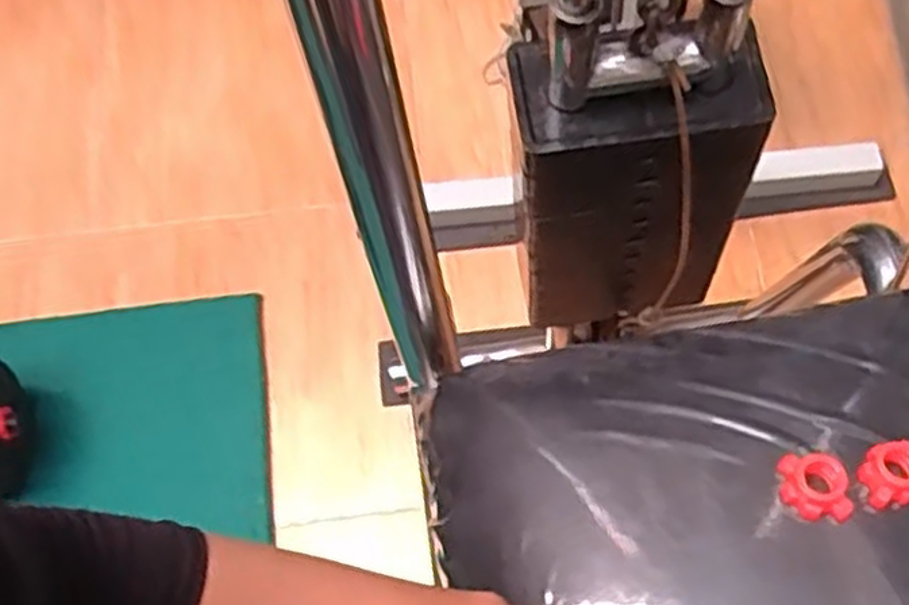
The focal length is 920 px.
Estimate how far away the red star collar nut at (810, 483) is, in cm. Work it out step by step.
Endpoints: (777, 487), (849, 487)
True size ~ 4.8 cm
Apparent size = 849 - 777 = 72 px
Depth = focal length * true size / apparent size = 920 * 4.8 / 72 = 61.3 cm
